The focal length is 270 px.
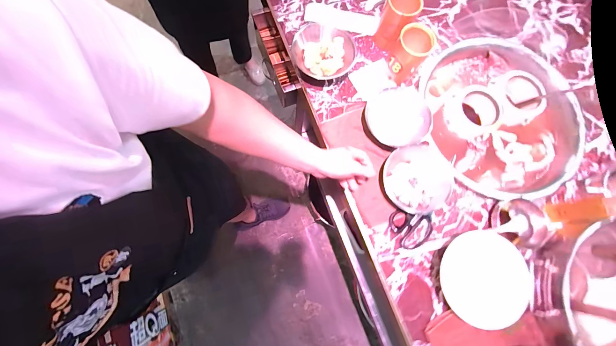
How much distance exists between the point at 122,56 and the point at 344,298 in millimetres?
1329

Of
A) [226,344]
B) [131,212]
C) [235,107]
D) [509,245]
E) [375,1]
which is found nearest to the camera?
[131,212]

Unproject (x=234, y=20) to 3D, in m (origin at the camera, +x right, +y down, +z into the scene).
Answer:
(-0.259, -0.536, 0.947)

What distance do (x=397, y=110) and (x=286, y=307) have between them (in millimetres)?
1059

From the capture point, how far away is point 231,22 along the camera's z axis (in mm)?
956

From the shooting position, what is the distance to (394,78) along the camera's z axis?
666 millimetres

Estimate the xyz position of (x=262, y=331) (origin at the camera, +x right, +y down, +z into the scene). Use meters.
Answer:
(-0.211, 0.742, 1.260)

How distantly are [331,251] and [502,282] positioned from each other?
33.82 inches

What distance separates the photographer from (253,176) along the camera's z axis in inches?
53.67

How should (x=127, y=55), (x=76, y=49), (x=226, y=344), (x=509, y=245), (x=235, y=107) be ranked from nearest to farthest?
(x=76, y=49) → (x=127, y=55) → (x=235, y=107) → (x=509, y=245) → (x=226, y=344)

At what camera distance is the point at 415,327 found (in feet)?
1.841

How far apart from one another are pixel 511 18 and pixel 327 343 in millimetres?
1392

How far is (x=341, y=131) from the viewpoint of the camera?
0.644 m

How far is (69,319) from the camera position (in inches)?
9.52

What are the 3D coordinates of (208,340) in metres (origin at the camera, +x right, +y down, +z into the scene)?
(-0.455, 0.768, 1.235)

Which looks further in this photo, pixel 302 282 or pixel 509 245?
pixel 302 282

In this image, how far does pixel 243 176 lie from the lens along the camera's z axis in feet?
4.441

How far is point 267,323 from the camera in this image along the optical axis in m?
1.267

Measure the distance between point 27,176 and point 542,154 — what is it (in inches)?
37.68

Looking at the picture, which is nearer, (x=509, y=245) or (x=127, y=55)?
(x=127, y=55)

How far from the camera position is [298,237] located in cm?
135.8

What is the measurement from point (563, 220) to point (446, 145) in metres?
0.299

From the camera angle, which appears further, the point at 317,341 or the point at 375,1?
the point at 317,341
